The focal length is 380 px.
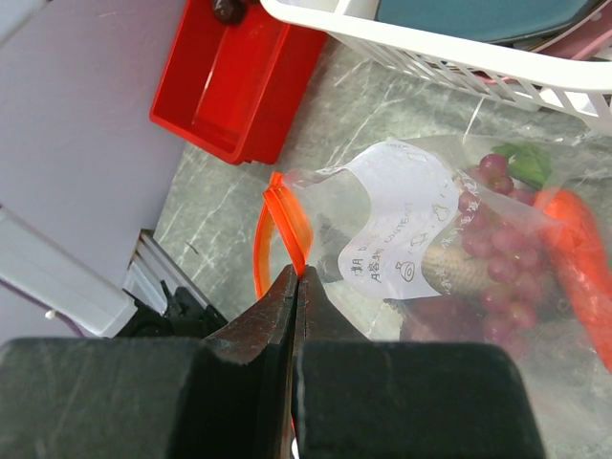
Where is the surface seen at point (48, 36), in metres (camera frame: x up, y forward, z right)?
(0.283, 0.550, -0.393)

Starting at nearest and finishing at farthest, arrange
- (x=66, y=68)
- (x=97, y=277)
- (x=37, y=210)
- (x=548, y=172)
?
(x=548, y=172)
(x=97, y=277)
(x=66, y=68)
(x=37, y=210)

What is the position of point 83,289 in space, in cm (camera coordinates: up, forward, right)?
(-7.0, 42.6, -26.3)

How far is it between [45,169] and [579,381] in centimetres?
75.7

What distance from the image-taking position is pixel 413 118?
404mm

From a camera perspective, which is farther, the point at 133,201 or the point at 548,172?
the point at 133,201

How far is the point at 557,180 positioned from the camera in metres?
0.302

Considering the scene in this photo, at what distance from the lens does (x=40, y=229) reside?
645 millimetres

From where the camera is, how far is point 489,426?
0.095 ft

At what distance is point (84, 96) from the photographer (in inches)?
24.01

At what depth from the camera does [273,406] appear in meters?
0.061

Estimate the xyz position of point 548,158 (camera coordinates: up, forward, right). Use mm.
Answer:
(59, 312, 198)

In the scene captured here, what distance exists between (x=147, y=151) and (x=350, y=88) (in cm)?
43.9

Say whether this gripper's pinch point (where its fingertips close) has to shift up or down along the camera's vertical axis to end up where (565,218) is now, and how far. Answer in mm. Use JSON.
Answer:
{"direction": "up", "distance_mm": 26}

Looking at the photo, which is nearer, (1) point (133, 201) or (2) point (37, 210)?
(2) point (37, 210)

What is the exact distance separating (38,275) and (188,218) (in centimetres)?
29.4

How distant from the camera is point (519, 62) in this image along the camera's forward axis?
0.614 ft

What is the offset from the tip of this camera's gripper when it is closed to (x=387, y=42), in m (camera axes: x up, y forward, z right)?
(0.140, 0.095, 0.054)

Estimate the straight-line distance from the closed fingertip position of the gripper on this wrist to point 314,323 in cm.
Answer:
6.2

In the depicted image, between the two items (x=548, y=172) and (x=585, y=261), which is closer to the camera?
(x=585, y=261)

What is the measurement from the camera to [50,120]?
592 mm

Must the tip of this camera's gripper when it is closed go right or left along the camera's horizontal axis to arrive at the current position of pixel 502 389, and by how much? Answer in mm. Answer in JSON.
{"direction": "right", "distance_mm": 21}

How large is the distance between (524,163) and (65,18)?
2.143 feet

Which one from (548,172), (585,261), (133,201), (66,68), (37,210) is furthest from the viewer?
(133,201)

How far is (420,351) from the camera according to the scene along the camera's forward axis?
0.033 metres

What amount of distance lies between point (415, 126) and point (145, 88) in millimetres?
507

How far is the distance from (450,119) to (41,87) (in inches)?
23.50
